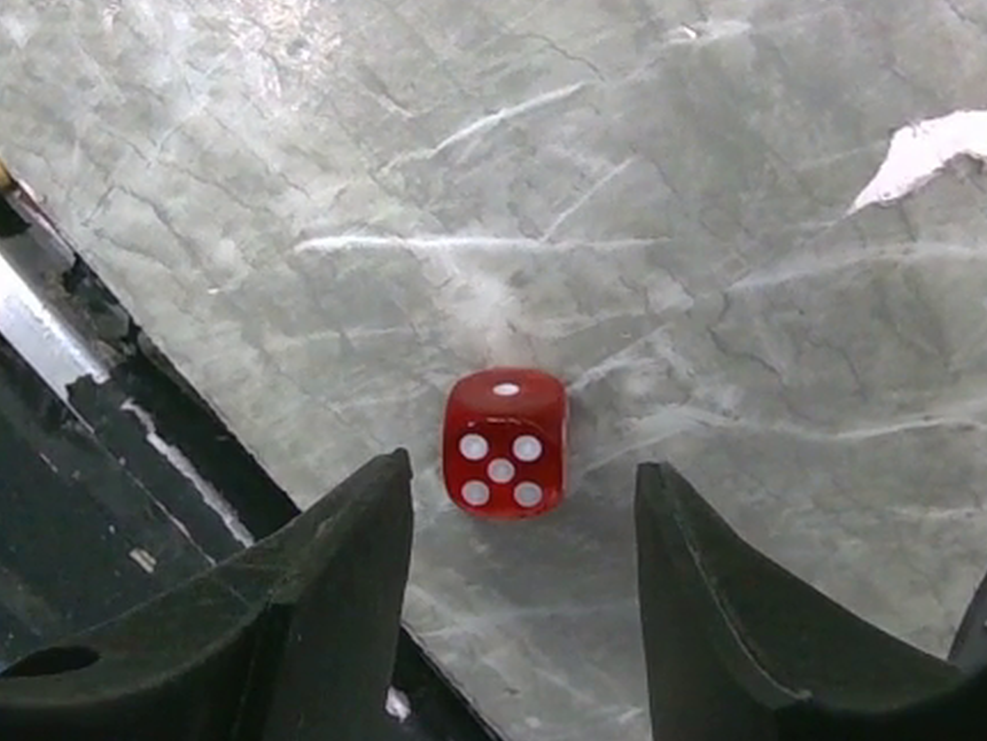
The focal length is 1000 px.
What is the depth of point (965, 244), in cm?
14.4
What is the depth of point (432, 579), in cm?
17.4
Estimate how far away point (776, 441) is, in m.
0.159
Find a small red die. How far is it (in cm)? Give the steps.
Location: (508, 400)
Opposite edges: (504, 370), (504, 517)
Apparent size = 517 - 370 = 147 px
Real size ~ 2.2 cm
Depth = focal length * real size / apparent size = 1000 * 2.2 / 147 = 15.0 cm
